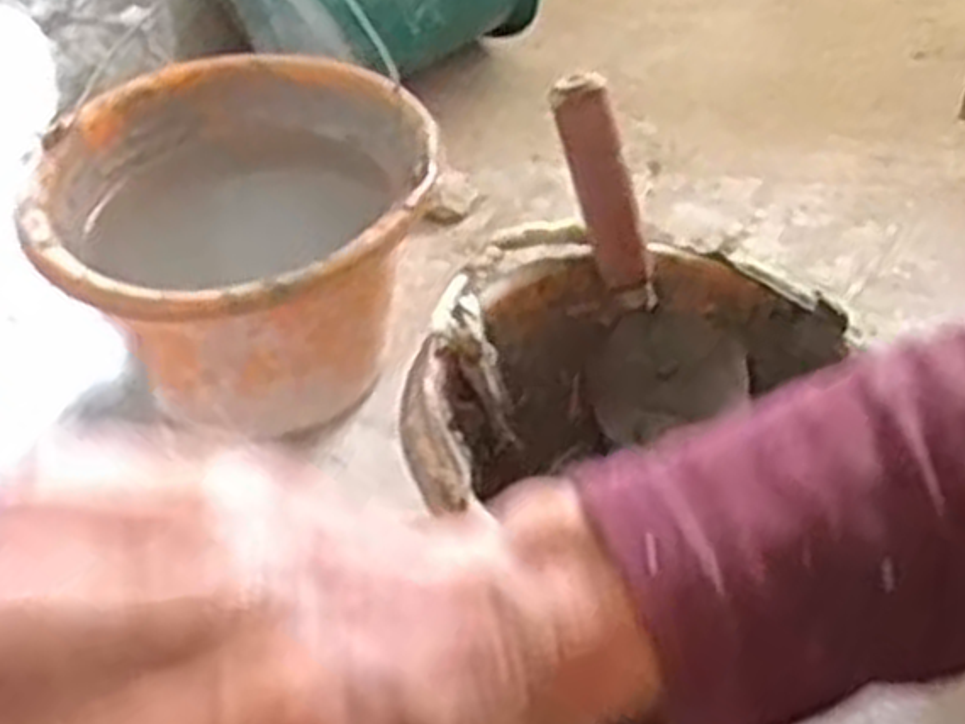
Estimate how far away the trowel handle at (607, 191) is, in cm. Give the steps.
Edges: (572, 74), (636, 307)
True size ≈ 13.0 cm
Size in the image = sqrt((636 - 572)^2 + (307 - 74)^2) = 242 px
Focal length ≈ 1360 px
Distance = focal length * true size / size in the image = 1360 * 13.0 / 242 = 73.1 cm
